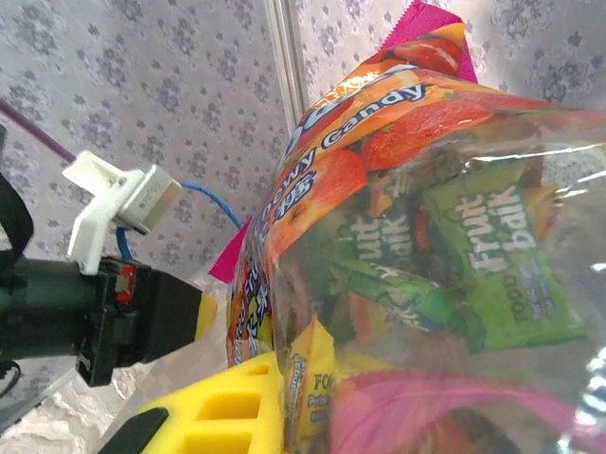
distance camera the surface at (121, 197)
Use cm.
21.9 centimeters.
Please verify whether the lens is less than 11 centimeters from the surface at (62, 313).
No.
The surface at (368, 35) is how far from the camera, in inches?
21.7 inches.
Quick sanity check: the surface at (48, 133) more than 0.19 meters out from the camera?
Yes.
